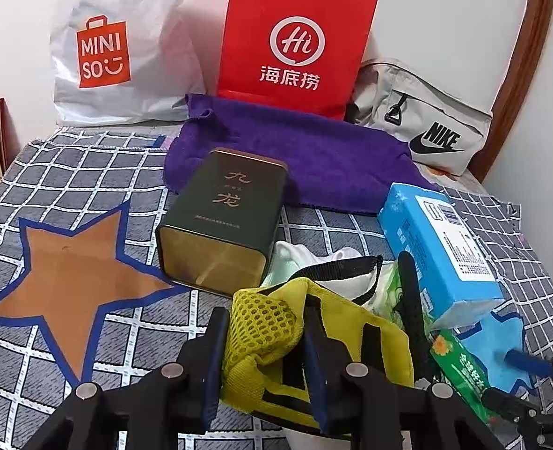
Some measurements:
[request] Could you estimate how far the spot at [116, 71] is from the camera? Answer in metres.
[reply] Looks like 0.303 metres.
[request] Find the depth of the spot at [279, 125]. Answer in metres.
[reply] About 0.457 metres.
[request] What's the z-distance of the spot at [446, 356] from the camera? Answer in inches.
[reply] I'd say 7.7 inches.
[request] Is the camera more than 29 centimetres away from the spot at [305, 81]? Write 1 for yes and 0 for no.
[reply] 1
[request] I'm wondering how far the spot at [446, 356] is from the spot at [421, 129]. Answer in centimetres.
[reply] Approximately 42.4 centimetres.
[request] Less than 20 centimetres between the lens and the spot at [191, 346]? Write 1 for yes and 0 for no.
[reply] 1
